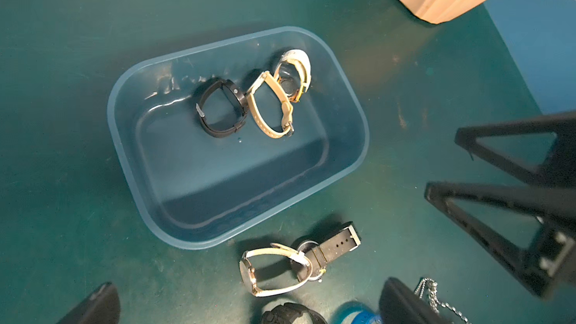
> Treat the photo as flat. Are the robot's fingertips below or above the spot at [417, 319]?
Above
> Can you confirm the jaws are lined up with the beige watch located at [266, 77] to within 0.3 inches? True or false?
False
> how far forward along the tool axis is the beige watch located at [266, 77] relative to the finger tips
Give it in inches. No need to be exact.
9 inches
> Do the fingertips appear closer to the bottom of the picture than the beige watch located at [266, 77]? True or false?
True
